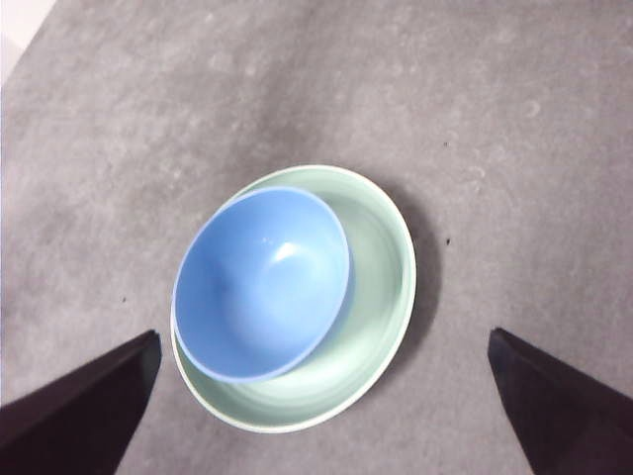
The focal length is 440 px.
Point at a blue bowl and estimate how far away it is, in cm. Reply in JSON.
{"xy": [260, 287], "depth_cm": 35.7}
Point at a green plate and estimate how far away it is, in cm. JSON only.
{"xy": [302, 398], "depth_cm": 31.2}
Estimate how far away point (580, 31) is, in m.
0.34
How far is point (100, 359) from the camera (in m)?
0.10
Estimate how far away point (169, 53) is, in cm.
56.3
